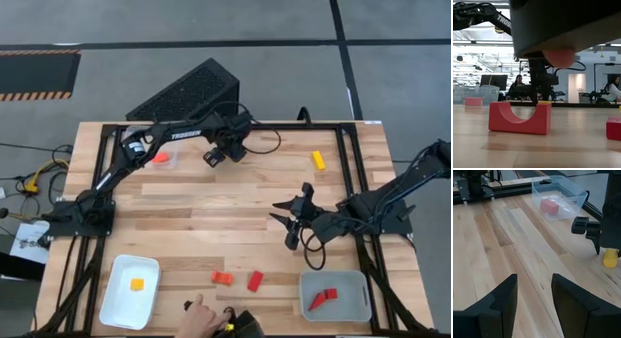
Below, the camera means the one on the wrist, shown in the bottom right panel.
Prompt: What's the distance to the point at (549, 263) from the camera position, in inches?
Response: 15.1 inches

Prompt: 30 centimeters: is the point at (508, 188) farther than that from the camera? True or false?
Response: true

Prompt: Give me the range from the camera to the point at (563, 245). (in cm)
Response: 43.7 centimeters

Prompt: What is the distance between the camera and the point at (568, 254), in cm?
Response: 41.6 centimeters

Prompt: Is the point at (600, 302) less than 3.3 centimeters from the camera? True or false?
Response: false

